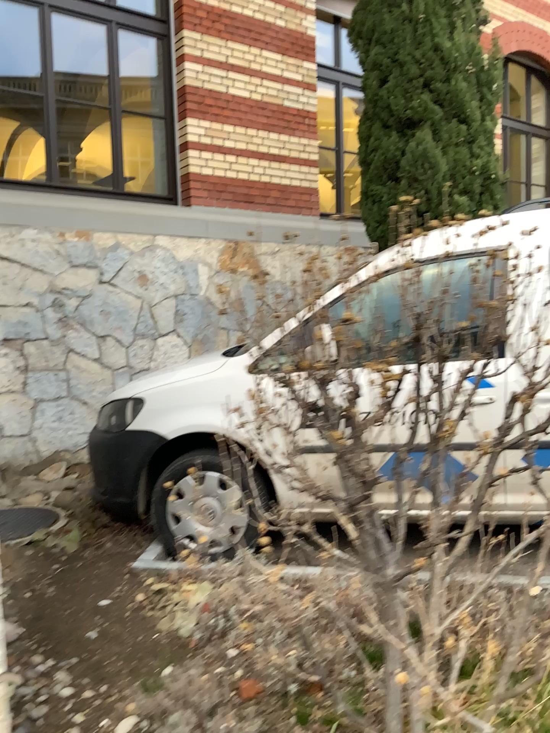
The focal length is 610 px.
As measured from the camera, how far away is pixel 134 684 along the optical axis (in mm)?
2039

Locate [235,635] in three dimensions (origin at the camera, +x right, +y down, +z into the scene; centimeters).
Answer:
(-13, 95, 210)

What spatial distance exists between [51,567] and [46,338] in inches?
88.2

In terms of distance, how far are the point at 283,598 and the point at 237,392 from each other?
4.48 feet

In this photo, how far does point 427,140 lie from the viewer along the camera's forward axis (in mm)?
4898

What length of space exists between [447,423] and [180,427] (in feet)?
6.26

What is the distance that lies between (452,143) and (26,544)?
430 cm

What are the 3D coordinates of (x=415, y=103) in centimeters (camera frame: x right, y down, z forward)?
(115, -207, 494)

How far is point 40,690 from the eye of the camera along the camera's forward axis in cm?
208

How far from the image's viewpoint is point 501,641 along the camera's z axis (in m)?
1.71

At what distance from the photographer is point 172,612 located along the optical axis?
2.43 metres

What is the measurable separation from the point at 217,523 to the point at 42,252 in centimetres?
362

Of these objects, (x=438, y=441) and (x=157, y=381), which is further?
(x=157, y=381)

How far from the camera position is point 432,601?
4.75 feet

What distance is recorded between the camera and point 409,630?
1.97 m

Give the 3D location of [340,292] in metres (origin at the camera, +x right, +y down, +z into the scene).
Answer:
(0.16, -0.15, 1.42)

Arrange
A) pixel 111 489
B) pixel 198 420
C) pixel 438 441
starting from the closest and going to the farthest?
pixel 438 441 → pixel 198 420 → pixel 111 489

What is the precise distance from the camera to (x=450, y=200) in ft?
16.3

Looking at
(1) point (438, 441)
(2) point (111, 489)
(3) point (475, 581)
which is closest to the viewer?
(1) point (438, 441)

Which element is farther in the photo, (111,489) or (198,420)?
(111,489)

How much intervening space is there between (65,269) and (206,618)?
3.46 m

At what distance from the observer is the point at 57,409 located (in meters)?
4.87

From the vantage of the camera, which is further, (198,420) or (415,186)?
(415,186)
